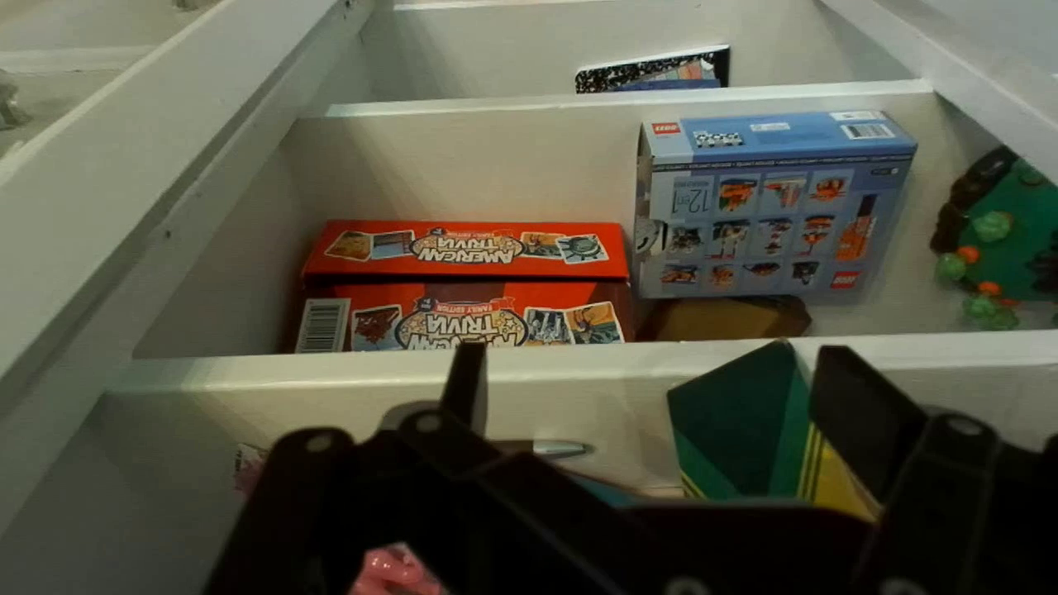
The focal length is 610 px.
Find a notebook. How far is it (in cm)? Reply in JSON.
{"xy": [660, 70], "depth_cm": 72.2}
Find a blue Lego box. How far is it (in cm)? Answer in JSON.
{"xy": [774, 211], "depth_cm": 46.1}
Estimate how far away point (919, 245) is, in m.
0.553
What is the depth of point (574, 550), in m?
0.077
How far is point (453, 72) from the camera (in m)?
0.739
